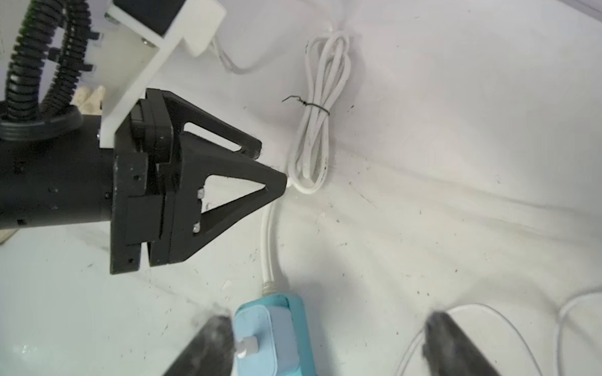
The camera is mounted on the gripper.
Q: Give the depth of the surface at (66, 373) relative to the camera.
A: 36.4 cm
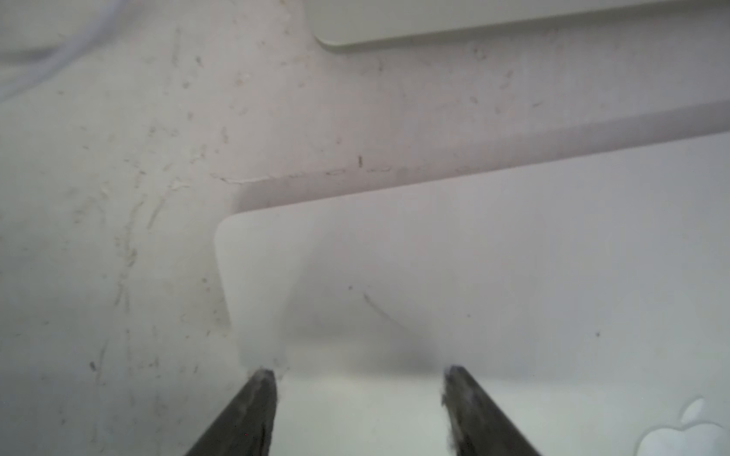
Q: Give the depth of the surface at (94, 384) relative to the camera.
A: 13.0 cm
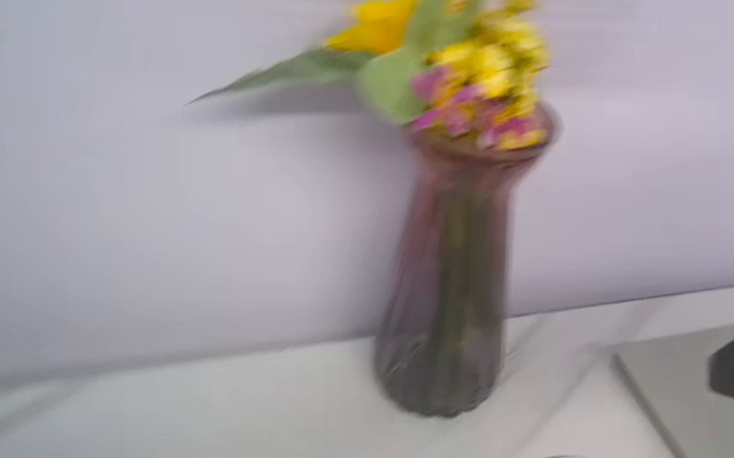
Q: Give the depth of the surface at (498, 310) relative to the camera.
A: 42.3 cm
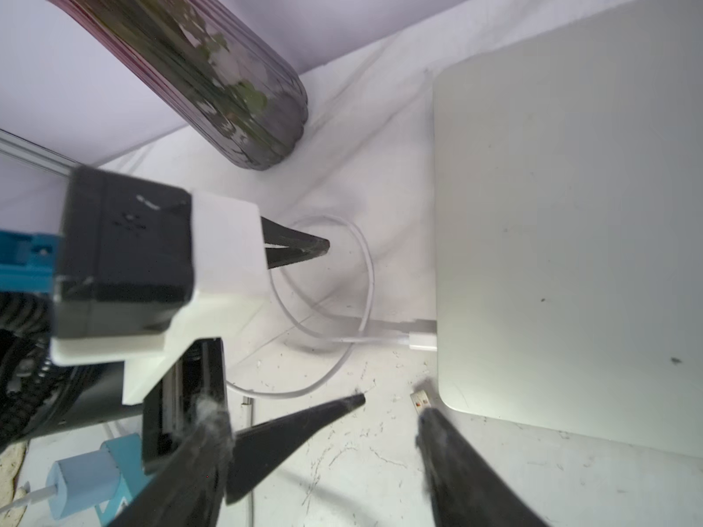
Q: Give the depth of the surface at (317, 413) relative to the camera.
A: 14.9 cm
